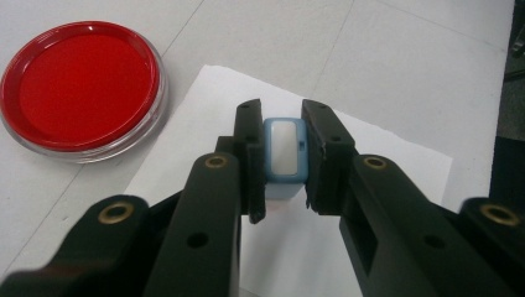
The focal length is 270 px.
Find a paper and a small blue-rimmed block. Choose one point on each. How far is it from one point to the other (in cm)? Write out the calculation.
Paper: at (296, 264), depth ≈ 12.6 cm
Small blue-rimmed block: at (285, 129), depth ≈ 10.3 cm
Difference in the image plane ≈ 6.2 cm
Depth difference = 12.6 - 10.3 = 2.3 cm
Straight-line distance = sqrt(difference in the image plane^2 + depth difference^2) = sqrt(6.2^2 + 2.3^2) = 6.6 cm
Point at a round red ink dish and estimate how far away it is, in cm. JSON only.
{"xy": [84, 86], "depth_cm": 13.6}
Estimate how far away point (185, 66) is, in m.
0.159
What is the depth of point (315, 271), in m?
0.126
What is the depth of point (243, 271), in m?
0.124
